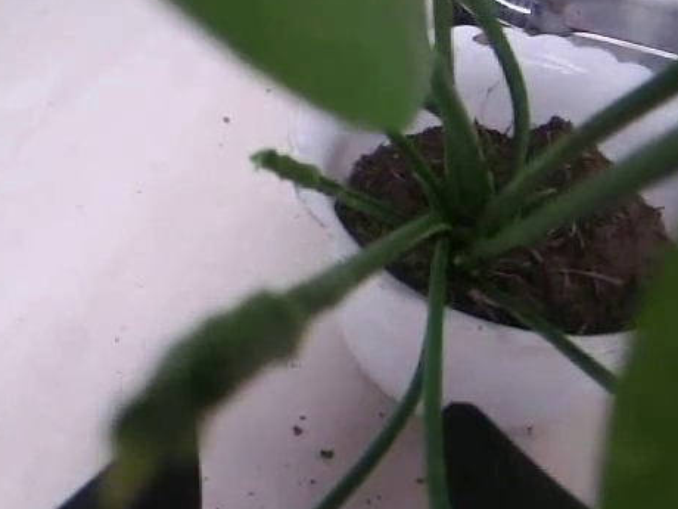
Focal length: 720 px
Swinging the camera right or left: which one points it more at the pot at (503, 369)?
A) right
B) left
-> A
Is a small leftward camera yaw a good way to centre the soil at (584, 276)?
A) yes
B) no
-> B
